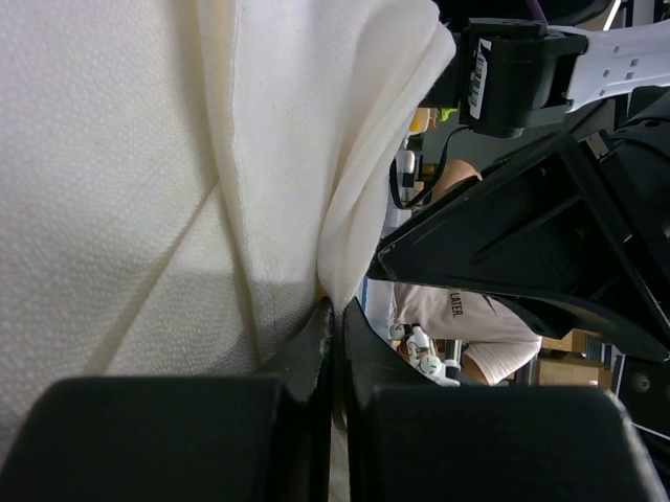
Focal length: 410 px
The photo places the spot at (595,158) at a depth of 15.7 cm.
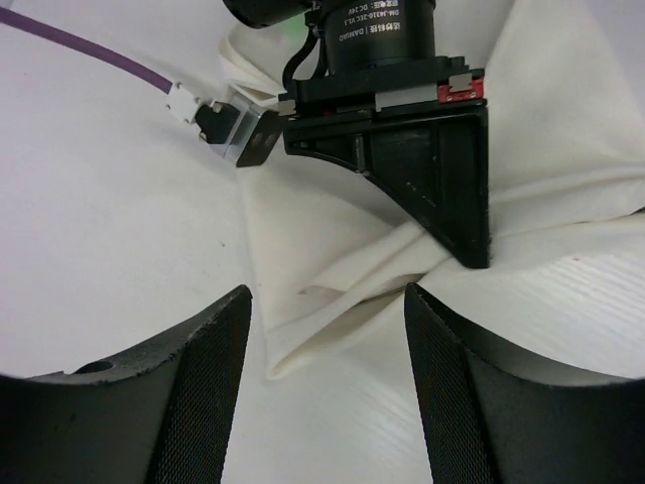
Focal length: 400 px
The photo places the spot at (216,206) at a depth of 28.2 cm.
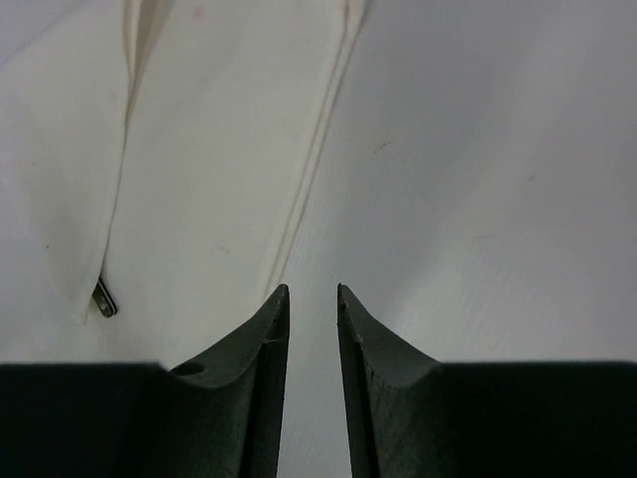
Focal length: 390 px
The photo places the spot at (132,137) at a depth of 32.6 cm.
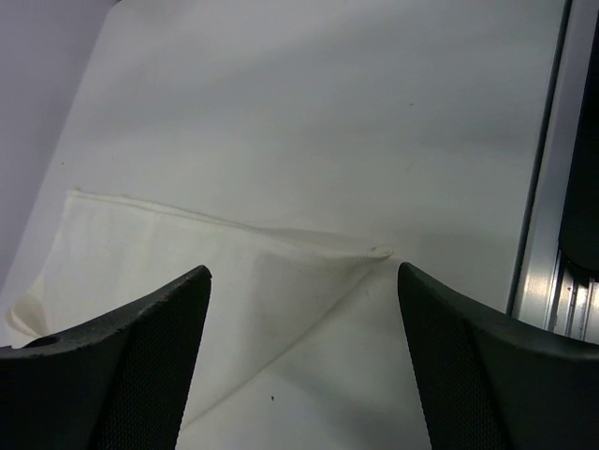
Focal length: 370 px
The photo places the spot at (580,20) at a depth of 13.5 cm.
